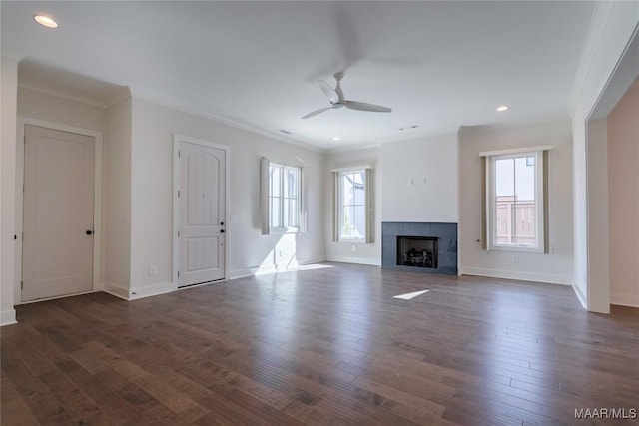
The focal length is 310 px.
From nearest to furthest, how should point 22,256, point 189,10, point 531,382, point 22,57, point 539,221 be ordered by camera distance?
point 531,382, point 189,10, point 22,57, point 22,256, point 539,221

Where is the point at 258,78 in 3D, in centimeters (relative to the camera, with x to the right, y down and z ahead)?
(-75, -164, 382)

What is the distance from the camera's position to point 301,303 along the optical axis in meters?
3.98

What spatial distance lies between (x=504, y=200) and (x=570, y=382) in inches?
166

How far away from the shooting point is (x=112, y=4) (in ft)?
8.15

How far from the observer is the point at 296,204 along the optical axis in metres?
7.02

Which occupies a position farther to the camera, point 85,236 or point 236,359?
point 85,236

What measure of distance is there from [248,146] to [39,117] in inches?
115

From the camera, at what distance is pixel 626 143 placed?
390 centimetres

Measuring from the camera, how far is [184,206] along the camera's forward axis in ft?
15.8

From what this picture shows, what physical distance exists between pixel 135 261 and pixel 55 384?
2.31 meters

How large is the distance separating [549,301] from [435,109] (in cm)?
310

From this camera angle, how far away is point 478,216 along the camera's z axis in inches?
232

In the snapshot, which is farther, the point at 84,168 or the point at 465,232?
the point at 465,232

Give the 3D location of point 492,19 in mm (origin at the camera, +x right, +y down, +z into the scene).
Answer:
(1458, -1630, 2650)

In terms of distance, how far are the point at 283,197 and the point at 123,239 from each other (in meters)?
3.13

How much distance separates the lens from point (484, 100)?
4.52m

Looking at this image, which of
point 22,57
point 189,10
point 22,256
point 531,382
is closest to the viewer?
point 531,382

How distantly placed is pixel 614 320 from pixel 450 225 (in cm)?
289

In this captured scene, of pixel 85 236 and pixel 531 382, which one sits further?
pixel 85 236

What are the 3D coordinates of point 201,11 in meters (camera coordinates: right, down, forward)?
(-0.97, -1.65, 2.57)

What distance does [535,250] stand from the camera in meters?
5.38

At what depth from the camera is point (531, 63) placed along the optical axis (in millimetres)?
3418
